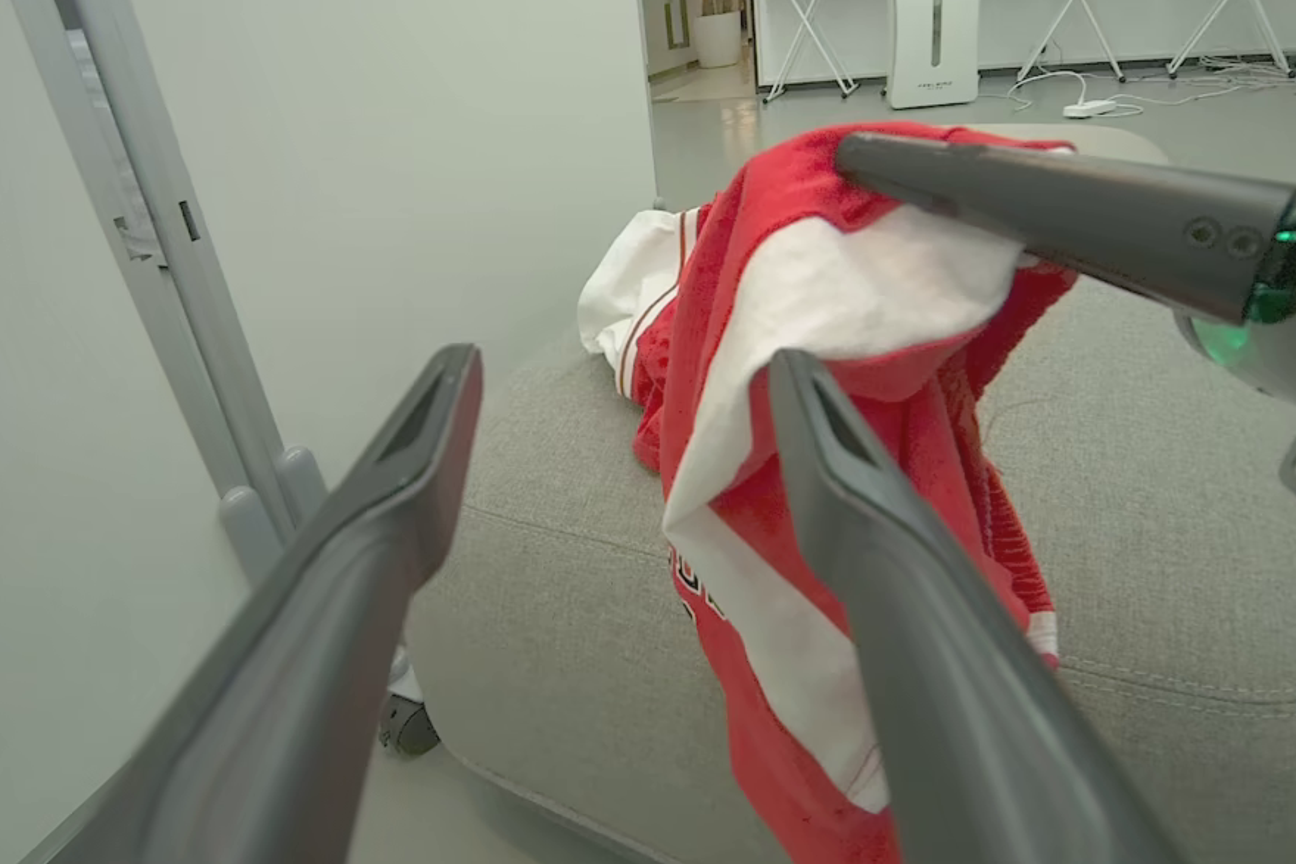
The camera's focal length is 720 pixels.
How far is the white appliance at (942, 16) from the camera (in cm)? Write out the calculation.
True span: about 33.7 cm
Edges: (891, 15), (976, 18)
Span in pixels = sqrt((976 - 891)^2 + (18 - 15)^2) = 85 px
Depth = focal length * true span / span in pixels = 720 * 33.7 / 85 = 285.5 cm
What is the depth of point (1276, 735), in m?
0.268
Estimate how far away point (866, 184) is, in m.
0.160
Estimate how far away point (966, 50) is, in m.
2.995
